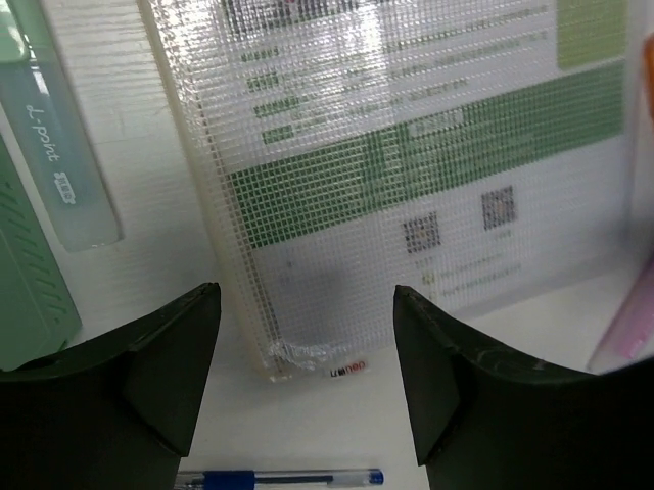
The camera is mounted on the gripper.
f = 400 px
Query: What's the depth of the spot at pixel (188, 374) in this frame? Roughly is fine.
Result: 5 inches
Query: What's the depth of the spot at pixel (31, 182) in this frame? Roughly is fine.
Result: 7 inches
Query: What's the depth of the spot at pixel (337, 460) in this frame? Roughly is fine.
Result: 10 inches
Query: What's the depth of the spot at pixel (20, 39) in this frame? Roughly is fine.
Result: 6 inches
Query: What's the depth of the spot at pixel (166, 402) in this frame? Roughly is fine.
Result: 4 inches
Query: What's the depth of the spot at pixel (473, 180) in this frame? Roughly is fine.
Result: 8 inches
